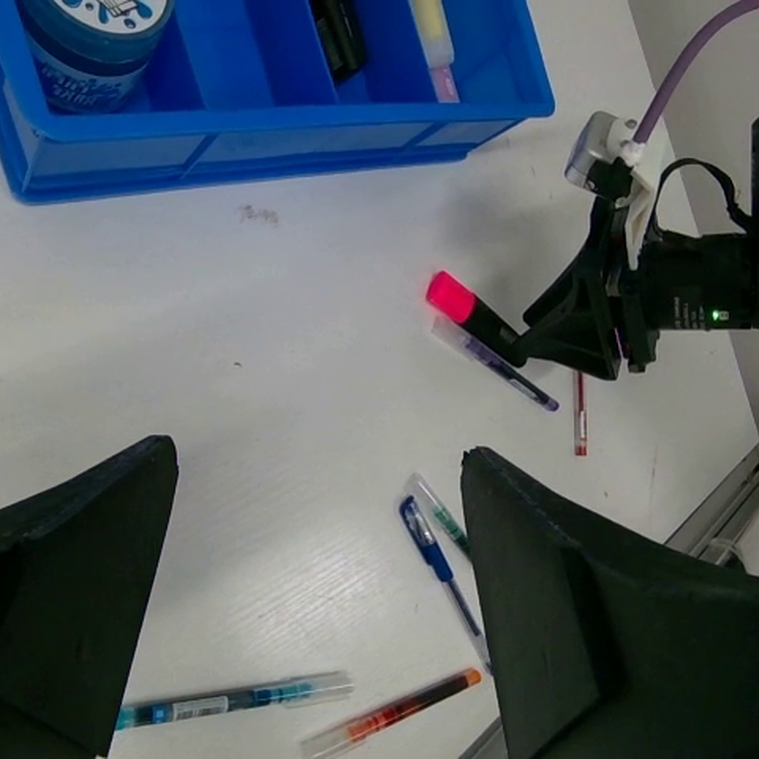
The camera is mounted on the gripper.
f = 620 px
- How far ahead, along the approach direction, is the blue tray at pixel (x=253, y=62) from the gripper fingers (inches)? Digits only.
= 12.6
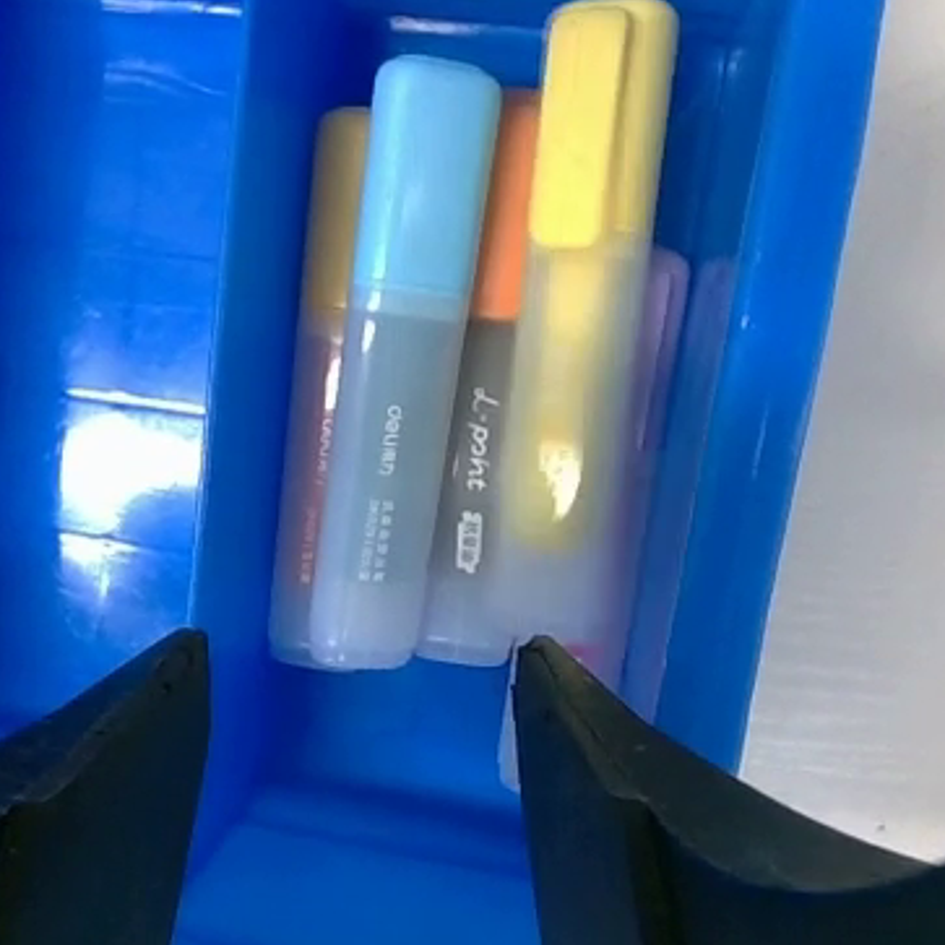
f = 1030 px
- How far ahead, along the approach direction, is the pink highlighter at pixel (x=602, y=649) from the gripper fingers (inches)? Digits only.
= 1.4
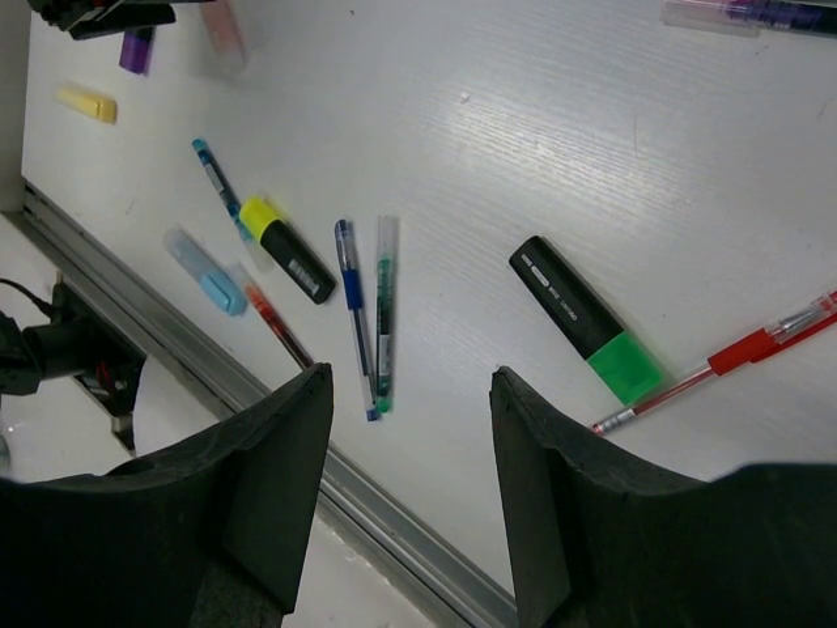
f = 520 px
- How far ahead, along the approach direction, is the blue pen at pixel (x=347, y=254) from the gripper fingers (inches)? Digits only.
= 7.5
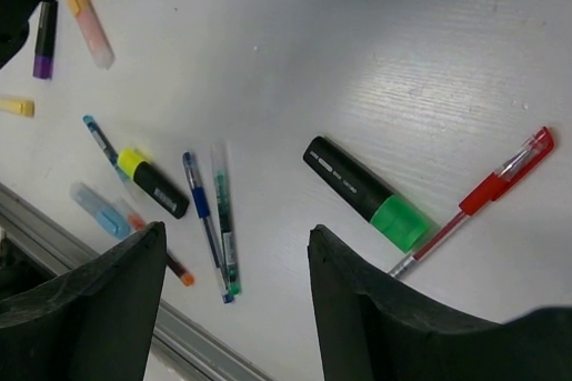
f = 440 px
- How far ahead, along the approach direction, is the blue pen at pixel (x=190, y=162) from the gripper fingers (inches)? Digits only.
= 8.1
